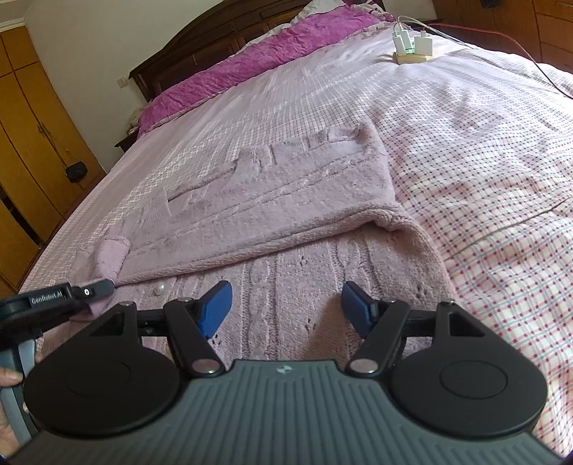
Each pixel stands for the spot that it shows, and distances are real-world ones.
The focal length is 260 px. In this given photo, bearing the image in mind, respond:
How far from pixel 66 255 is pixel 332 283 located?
641 millimetres

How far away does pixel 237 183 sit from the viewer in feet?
1.084

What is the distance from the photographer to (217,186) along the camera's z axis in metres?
0.368

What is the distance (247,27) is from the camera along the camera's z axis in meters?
1.627

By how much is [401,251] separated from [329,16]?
185.5 centimetres

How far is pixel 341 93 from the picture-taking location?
1.532 feet

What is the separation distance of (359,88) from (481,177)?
357 mm

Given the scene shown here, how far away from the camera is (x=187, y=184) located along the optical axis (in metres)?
0.416

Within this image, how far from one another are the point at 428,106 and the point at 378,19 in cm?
155.9

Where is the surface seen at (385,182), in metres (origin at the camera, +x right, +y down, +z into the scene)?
(0.086, -0.036, 0.222)

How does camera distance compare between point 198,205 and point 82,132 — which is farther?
point 82,132

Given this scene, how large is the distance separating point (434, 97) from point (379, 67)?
1.110ft

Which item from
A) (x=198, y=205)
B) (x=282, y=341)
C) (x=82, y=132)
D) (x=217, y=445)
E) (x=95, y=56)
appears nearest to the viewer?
(x=217, y=445)

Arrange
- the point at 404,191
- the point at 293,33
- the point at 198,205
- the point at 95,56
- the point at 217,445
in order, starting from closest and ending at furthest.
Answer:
1. the point at 217,445
2. the point at 404,191
3. the point at 198,205
4. the point at 293,33
5. the point at 95,56

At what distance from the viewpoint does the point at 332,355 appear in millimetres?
136

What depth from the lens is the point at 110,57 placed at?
1.658m

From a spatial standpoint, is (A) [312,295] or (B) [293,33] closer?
(A) [312,295]

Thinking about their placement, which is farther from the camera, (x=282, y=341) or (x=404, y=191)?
(x=404, y=191)

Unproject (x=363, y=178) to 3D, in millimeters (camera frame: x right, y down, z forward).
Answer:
(70, -42, 237)

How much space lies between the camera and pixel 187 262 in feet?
0.789

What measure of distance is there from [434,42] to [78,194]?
2.833 meters

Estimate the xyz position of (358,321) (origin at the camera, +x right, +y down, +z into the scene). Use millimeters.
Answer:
(29, 40, 102)

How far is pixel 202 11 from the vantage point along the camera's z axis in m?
1.541
